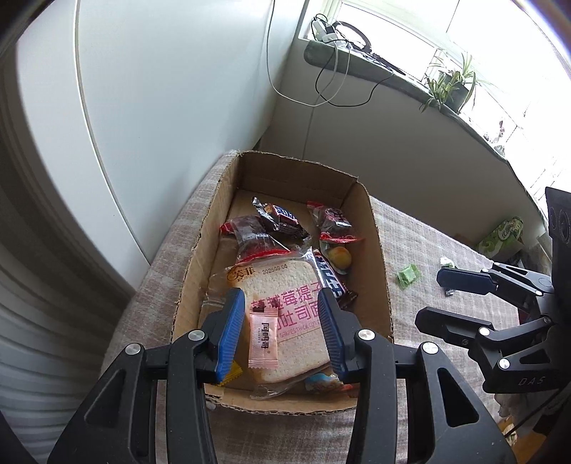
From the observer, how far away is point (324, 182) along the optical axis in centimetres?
28.2

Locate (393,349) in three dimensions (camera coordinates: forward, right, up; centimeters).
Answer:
(6.6, 4.2, -4.2)

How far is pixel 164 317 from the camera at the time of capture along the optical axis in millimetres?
184

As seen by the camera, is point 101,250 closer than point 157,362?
No

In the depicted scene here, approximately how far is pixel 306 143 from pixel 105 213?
0.669 metres

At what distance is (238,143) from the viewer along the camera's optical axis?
428 mm

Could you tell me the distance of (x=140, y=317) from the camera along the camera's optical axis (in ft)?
0.580

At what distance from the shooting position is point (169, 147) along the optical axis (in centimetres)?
19.2

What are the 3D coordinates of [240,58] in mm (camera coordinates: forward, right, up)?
(240, -60, 263)

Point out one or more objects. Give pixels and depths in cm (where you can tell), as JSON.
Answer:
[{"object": "small pink sachet", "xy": [264, 339], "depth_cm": 15.1}, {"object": "cardboard box", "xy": [365, 250], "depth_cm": 23.3}, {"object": "potted plant", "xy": [451, 86]}, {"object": "yellow wrapper", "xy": [231, 373]}, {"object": "wrapped toast slice", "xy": [286, 314], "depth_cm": 16.9}]

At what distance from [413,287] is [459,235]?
0.852m

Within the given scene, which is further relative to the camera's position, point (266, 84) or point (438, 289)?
point (266, 84)

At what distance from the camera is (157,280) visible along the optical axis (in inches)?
7.99

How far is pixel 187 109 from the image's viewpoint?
190 mm

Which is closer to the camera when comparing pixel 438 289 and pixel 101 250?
pixel 101 250

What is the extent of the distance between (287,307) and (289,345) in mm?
32

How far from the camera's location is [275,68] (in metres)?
0.424

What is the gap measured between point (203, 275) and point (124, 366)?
14.2 centimetres
